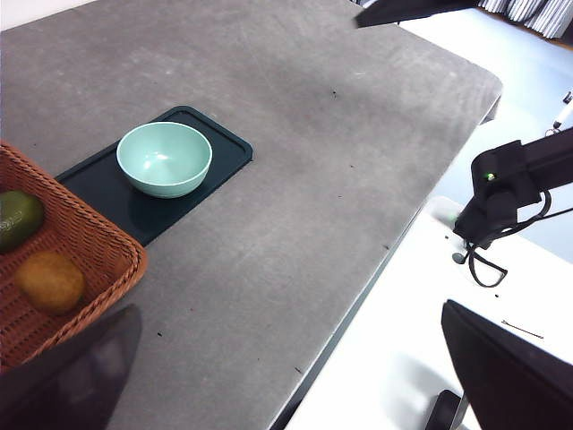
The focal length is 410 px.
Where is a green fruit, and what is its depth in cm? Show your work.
Location: (21, 208)
Edges: (21, 191), (21, 243)
Size in pixels = 243 - 191 = 52 px
Actual size: about 5.9 cm
Depth = focal length * actual size / size in pixels = 410 * 5.9 / 52 = 46.5 cm
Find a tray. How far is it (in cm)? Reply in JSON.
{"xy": [96, 179], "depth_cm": 56.3}
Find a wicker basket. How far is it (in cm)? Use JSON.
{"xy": [112, 260], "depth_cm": 45.8}
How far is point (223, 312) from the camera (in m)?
0.476
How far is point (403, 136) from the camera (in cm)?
73.8
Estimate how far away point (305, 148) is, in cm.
67.6
